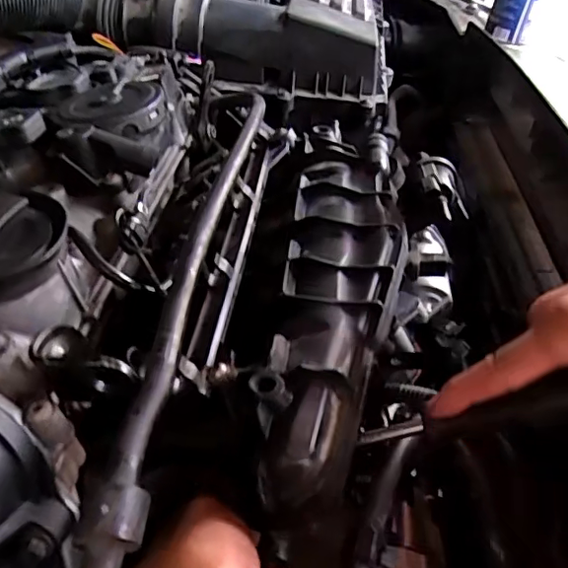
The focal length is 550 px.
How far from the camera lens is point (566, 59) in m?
0.81

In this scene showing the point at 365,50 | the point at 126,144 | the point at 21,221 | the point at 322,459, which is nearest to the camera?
the point at 322,459

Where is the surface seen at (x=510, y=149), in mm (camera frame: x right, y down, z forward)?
(300, -179, 707)

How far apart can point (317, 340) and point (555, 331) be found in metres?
0.12

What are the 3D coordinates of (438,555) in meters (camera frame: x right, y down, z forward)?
(0.112, 0.195, 0.415)

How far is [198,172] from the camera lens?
23.10 inches

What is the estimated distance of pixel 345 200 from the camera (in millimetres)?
413

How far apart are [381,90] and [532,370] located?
46.8 cm

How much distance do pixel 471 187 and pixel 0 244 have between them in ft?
1.74

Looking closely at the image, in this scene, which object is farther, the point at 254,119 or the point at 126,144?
the point at 254,119

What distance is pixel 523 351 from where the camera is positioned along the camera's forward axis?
266mm

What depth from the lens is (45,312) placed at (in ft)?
1.06

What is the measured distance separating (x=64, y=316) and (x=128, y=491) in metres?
0.14

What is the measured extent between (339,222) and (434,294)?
0.09m

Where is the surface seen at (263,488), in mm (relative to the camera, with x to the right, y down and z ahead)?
(-9, 97, 275)

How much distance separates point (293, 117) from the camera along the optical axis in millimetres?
644

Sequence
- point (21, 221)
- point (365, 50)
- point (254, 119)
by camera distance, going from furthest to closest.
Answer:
point (365, 50), point (254, 119), point (21, 221)

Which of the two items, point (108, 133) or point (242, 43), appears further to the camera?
point (242, 43)

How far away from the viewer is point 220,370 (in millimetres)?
298

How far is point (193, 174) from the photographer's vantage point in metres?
0.59

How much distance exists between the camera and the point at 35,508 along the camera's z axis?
0.27 m

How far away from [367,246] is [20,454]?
9.23 inches

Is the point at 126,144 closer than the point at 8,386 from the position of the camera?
No
